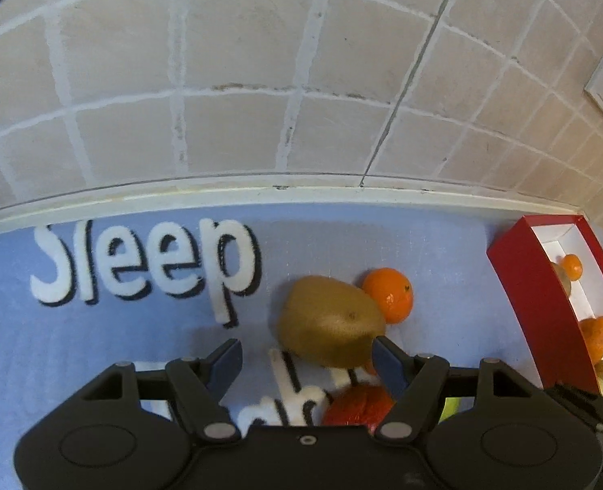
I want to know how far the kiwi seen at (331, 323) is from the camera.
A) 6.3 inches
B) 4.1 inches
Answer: A
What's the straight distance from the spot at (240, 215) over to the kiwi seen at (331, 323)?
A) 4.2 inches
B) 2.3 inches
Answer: A
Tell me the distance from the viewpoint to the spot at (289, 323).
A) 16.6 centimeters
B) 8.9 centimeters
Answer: A
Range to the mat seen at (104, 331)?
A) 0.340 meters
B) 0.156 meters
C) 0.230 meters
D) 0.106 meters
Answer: B
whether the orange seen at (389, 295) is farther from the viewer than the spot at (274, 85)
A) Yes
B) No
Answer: A
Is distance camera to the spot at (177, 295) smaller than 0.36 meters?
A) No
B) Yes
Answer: B
